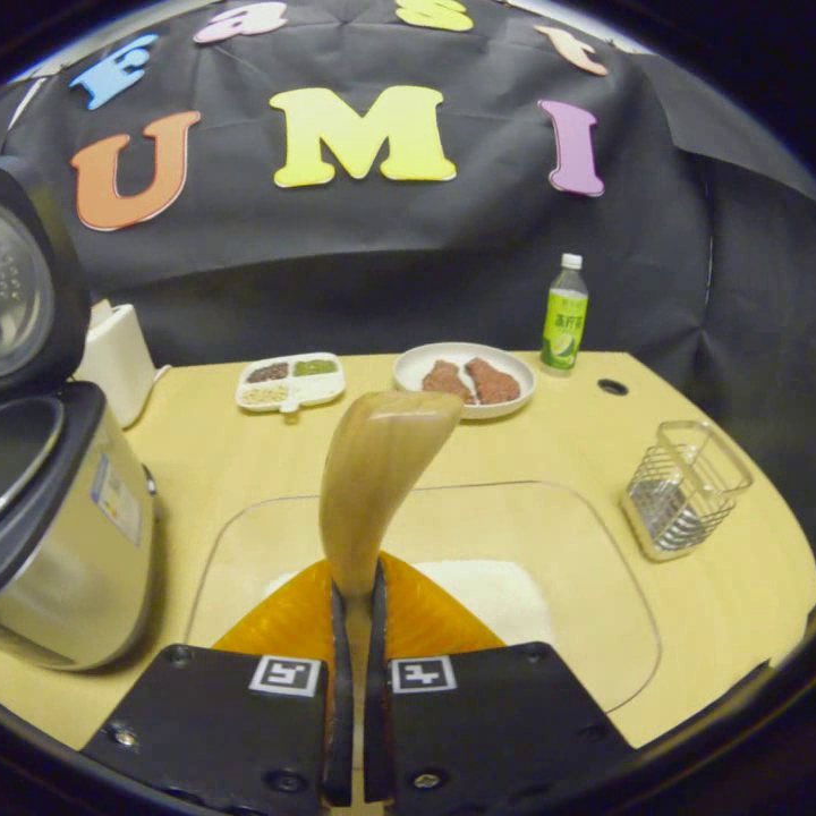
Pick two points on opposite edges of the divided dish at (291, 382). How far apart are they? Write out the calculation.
True span: about 16.9 cm
Opposite edges: (235, 392), (345, 377)
Apparent span = sqrt((345 - 235)^2 + (392 - 377)^2) = 111 px
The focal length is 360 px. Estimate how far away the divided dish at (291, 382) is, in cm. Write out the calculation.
Distance = focal length * true span / apparent span = 360 * 16.9 / 111 = 54.8 cm
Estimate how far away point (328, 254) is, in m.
0.65
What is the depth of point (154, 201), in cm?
52.1
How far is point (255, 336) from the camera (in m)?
0.73
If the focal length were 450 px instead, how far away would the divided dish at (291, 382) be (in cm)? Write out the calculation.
Distance = focal length * true span / apparent span = 450 * 16.9 / 111 = 68.5 cm
